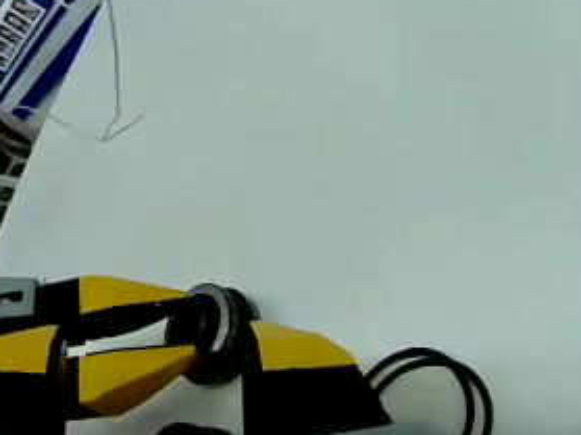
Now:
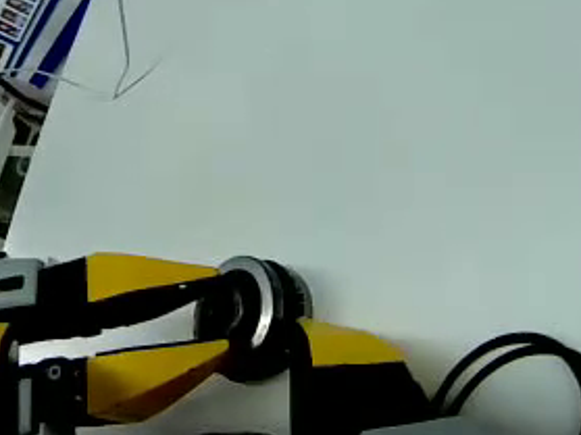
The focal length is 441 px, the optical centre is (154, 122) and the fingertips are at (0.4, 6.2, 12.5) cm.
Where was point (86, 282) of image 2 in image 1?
[79, 298]
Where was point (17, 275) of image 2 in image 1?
[16, 290]
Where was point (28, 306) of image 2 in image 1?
[26, 317]
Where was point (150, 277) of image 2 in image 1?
[132, 296]
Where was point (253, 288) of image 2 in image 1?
[214, 309]
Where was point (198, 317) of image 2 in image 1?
[169, 330]
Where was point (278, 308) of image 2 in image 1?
[233, 326]
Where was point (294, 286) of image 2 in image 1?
[248, 308]
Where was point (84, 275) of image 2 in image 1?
[77, 292]
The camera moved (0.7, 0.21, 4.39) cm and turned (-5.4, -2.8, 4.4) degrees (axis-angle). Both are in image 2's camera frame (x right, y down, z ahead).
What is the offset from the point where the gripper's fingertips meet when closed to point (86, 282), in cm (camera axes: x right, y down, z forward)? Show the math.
Match in image 1: (79, 298)
Lens distortion: too large to triangulate
Depth ~ 15.0 cm
Right of the camera ~ -2.5 cm
Down from the camera ~ 5.8 cm
Offset = (right, down, depth) - fingertips = (-2.5, 5.8, 15.0) - (0.4, 6.2, 12.5) = (-2.9, -0.4, 2.5) cm
Between the fingers? no
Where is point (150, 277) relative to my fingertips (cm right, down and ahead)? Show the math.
Match in image 1: (132, 296)
Lens distortion: too large to triangulate
Depth ~ 14.5 cm
Right of the camera ~ -0.1 cm
Down from the camera ~ 5.4 cm
Offset = (right, down, depth) - fingertips = (-0.1, 5.4, 14.5) - (0.4, 6.2, 12.5) = (-0.5, -0.8, 2.0) cm
Between the fingers? no
